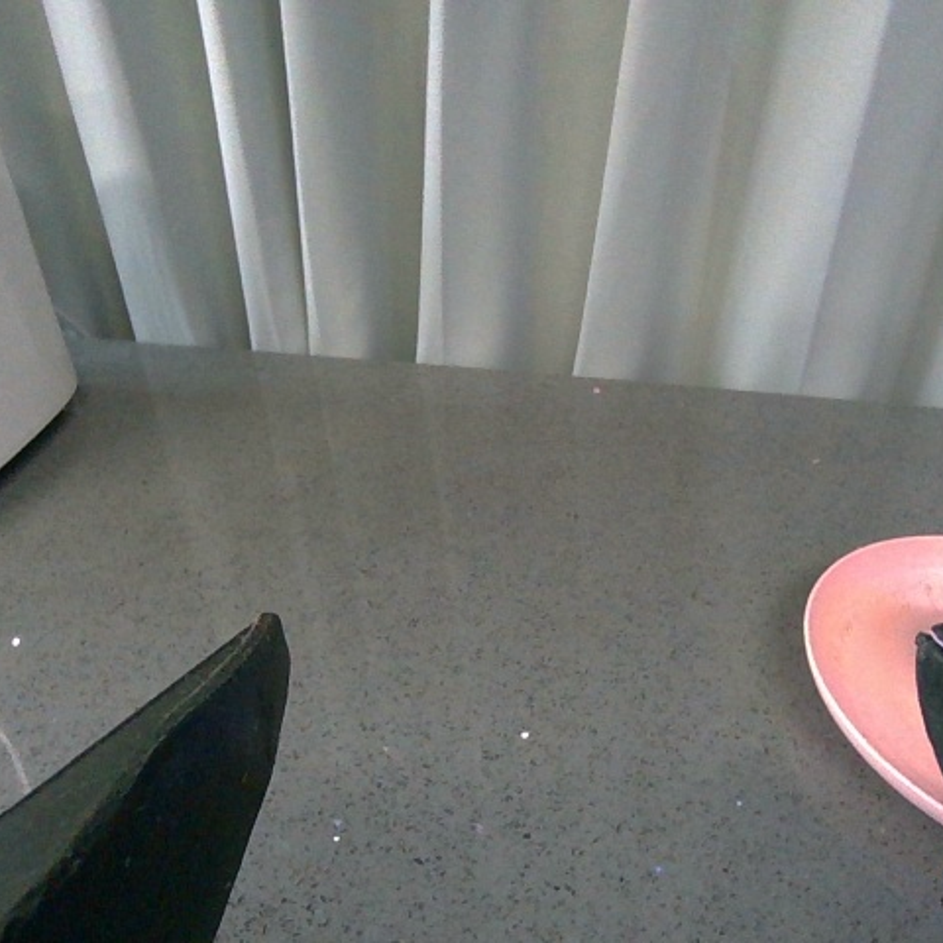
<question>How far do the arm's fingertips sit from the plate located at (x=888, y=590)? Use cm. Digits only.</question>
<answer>41.9</answer>
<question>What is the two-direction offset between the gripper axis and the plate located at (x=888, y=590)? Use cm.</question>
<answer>right by 20.9, down by 21.7</answer>
